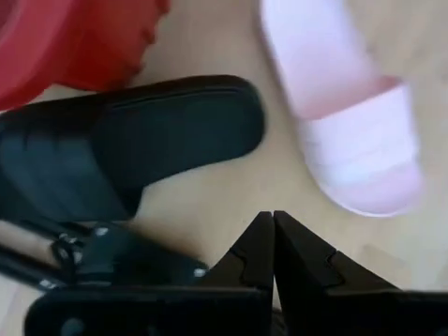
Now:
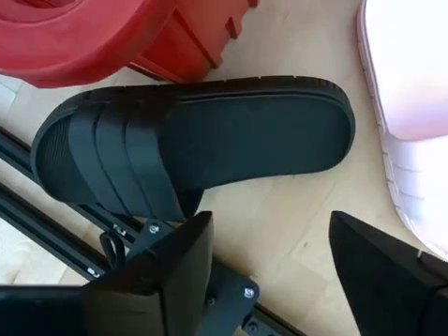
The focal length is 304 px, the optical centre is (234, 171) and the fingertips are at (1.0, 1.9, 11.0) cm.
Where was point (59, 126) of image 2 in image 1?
out of view
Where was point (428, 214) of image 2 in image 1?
[337, 178]
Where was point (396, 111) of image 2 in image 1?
[306, 95]
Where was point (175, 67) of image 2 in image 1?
[97, 78]
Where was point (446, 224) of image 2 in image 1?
[352, 185]
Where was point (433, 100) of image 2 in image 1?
[330, 83]
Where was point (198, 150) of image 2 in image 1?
[131, 151]
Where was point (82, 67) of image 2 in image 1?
[8, 96]
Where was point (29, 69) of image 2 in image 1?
out of view
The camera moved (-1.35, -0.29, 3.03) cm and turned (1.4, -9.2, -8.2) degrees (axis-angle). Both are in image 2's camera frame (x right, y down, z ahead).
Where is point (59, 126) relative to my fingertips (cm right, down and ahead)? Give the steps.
In image 1: out of view, so can't triangulate
Depth ≈ 21.9 cm
Right of the camera = (x - centre x) · depth / focal length = (59 - 234) · 21.9 / 304 = -12.6 cm
Down from the camera = (y - centre y) · depth / focal length = (126 - 171) · 21.9 / 304 = -3.2 cm
From the fingertips = (right, down, depth) - fingertips = (-12.6, -3.2, 21.9) - (1.0, 1.9, 11.0) = (-13.6, -5.1, 10.9) cm
Between the fingers? no
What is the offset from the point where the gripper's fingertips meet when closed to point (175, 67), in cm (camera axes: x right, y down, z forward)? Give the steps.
In image 1: (97, 78)
Lens distortion: small
Without the rotation = (97, 78) rotated by (-1.4, 9.2, 8.2) degrees = (166, 77)
Disparity in y = 77 - 67 = 10 px
Pixels from centre = 77 - 171 = -94 px
Depth = (focal length · move down - pixels from centre · move ahead) / disparity = (304 · (-0.29) - (-94) · 3.03) / 10 = (-88.16 - (-284.82)) / 10 = 196.66 / 10 = 19.7 cm
Right of the camera = (x - centre x) · depth / focal length = (175 - 234) · 19.7 / 304 = -3.8 cm
Down from the camera = (y - centre y) · depth / focal length = (67 - 171) · 19.7 / 304 = -6.7 cm
From the fingertips = (right, down, depth) - fingertips = (-3.8, -6.7, 19.7) - (1.0, 1.9, 11.0) = (-4.8, -8.6, 8.7) cm
Between the fingers? no
